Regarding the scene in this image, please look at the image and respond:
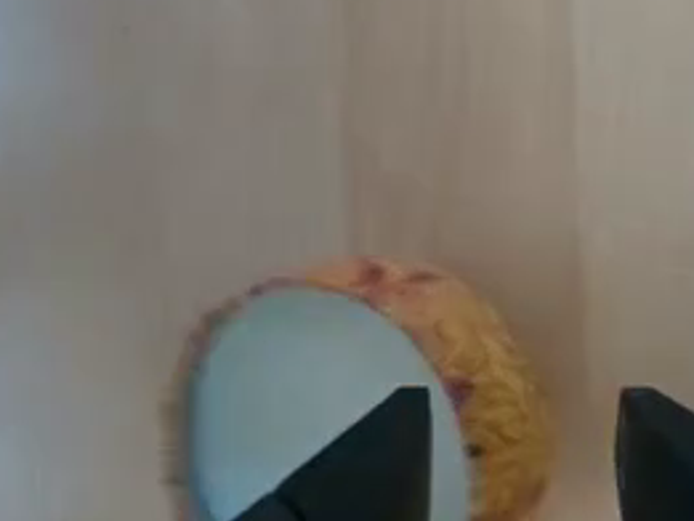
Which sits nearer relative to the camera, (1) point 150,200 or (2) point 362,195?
(2) point 362,195

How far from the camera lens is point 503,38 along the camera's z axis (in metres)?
0.144

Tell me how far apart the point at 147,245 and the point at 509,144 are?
0.087 m

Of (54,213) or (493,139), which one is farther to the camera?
(54,213)

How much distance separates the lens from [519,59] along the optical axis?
0.143 meters

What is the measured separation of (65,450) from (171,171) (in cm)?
7.4

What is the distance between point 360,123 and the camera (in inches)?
6.35

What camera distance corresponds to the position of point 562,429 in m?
0.142

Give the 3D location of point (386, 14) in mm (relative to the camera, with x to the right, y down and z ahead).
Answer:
(8, -45, 157)

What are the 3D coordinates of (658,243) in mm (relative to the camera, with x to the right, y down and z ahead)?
(49, -3, 131)

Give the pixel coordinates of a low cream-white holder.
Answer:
(280, 394)

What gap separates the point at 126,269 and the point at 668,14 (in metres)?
0.126

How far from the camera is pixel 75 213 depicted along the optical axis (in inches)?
8.07

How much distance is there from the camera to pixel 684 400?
13.0 centimetres

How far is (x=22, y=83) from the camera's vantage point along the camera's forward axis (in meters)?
0.213

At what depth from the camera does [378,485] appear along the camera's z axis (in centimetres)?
7.6

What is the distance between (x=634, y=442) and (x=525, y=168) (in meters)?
0.062

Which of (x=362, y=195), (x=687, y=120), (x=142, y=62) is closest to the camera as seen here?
(x=687, y=120)
